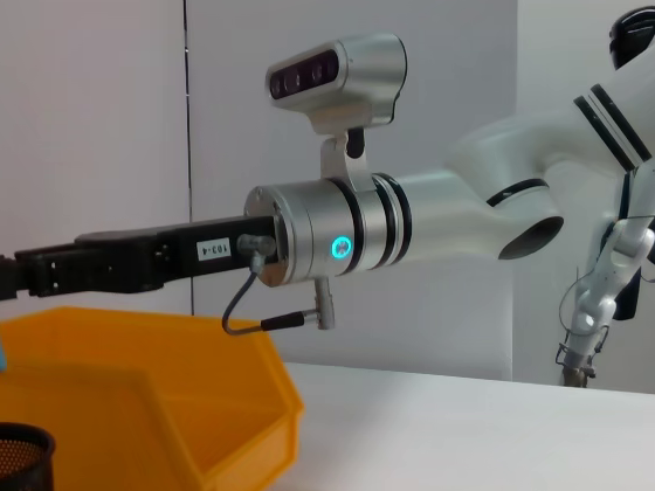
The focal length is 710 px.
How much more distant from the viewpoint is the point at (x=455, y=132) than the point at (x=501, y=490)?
About 29.4 centimetres.
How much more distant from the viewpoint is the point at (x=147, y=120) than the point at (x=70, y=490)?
About 38.9 centimetres.
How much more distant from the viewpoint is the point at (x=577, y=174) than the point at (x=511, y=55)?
About 165.5 centimetres.
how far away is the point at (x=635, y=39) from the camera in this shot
About 189.8 centimetres.
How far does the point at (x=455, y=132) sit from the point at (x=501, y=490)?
About 42.8 centimetres.
